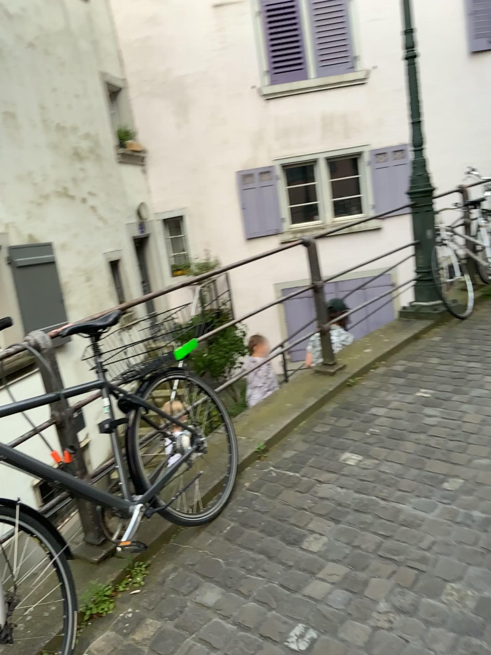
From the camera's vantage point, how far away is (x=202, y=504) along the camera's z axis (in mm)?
2512

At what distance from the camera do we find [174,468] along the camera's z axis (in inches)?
92.4

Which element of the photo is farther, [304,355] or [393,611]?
[304,355]

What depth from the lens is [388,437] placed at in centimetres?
289

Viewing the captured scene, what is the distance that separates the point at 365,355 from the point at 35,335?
8.24 feet

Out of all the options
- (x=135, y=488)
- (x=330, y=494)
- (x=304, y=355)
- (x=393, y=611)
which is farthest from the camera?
(x=304, y=355)

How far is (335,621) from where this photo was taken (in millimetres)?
1809

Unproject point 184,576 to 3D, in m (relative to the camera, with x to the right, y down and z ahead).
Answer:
(-0.24, 0.97, 2.12)

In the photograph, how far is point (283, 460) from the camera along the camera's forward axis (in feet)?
9.23

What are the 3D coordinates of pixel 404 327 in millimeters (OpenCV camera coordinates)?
(1285, 16, 4469)

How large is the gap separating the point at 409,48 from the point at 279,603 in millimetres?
4069

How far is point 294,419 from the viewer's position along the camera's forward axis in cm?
322

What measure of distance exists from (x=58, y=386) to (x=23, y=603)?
0.74 metres

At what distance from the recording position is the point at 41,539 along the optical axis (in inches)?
71.1

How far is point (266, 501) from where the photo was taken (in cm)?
250

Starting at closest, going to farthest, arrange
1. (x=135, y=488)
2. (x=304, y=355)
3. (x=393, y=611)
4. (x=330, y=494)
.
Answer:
(x=393, y=611) < (x=135, y=488) < (x=330, y=494) < (x=304, y=355)

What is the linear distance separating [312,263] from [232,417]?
115 cm

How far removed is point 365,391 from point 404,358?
1.92ft

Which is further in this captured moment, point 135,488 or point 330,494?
point 330,494

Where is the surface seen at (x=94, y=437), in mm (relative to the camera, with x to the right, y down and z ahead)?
(-630, 464, 2273)

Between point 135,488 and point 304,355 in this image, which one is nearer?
point 135,488

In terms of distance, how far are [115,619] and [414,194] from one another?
3.76m

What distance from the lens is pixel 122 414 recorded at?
2.25 metres
